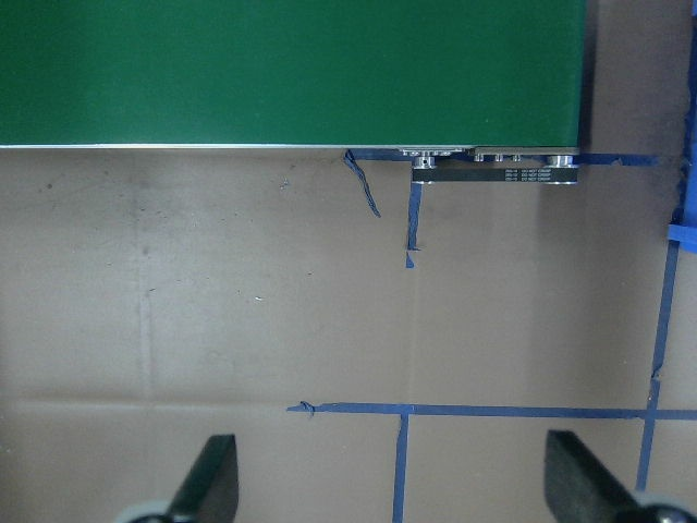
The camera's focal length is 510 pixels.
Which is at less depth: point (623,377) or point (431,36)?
point (431,36)
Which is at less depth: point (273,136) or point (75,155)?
point (273,136)
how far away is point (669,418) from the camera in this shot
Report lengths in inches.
19.3
